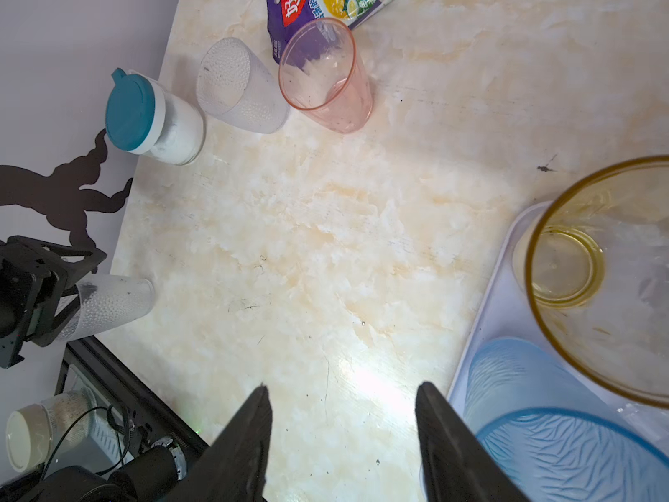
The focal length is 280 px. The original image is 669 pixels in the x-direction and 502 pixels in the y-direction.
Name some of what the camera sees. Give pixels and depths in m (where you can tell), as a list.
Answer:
- amber glass [570, 270]
- tray [500, 304]: 0.236 m

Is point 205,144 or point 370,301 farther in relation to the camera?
point 205,144

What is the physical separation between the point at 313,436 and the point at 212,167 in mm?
336

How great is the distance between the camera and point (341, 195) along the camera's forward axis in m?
0.30

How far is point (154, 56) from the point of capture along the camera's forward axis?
0.48 metres

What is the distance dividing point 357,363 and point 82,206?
0.51 m

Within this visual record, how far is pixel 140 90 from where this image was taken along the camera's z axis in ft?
1.06

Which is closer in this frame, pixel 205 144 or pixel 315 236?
pixel 315 236

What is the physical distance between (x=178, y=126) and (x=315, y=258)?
0.24 meters

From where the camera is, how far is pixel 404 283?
274 millimetres

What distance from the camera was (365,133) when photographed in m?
0.29

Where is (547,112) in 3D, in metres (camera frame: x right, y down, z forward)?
(0.178, -0.108, 0.225)

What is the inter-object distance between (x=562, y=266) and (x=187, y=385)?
17.75 inches

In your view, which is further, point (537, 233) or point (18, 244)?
point (18, 244)

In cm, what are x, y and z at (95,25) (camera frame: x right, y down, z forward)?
(-35.1, -31.1, 40.9)

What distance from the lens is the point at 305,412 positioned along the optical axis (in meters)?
0.32

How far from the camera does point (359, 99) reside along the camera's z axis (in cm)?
24.7

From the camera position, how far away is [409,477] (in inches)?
10.66
